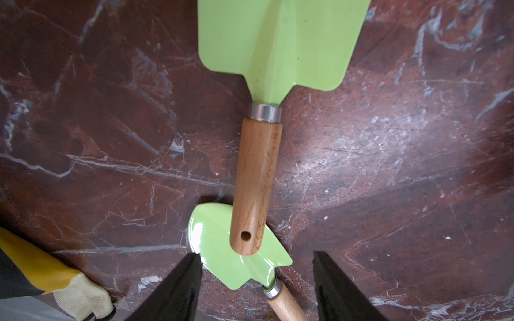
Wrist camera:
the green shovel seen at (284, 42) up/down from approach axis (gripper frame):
10 cm up
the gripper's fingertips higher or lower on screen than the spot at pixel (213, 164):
lower
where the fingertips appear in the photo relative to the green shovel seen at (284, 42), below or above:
below
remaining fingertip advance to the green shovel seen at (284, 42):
4 cm
